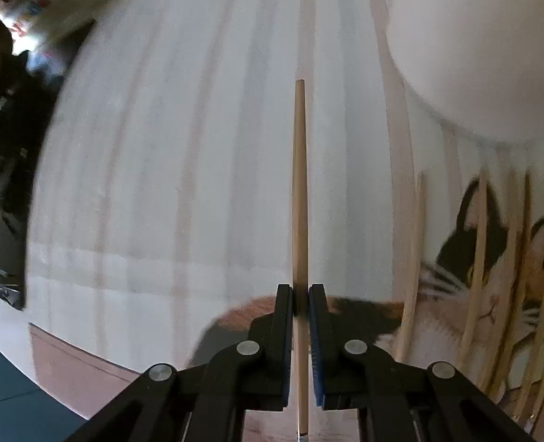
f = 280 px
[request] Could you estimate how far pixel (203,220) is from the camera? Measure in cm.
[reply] around 18.5 cm
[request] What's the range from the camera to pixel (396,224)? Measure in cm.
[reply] around 16.1 cm
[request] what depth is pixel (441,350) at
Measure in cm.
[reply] around 14.1 cm
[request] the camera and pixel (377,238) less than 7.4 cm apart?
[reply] no
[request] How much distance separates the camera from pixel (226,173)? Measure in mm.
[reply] around 187 mm
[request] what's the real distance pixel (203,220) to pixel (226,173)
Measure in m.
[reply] around 0.035 m
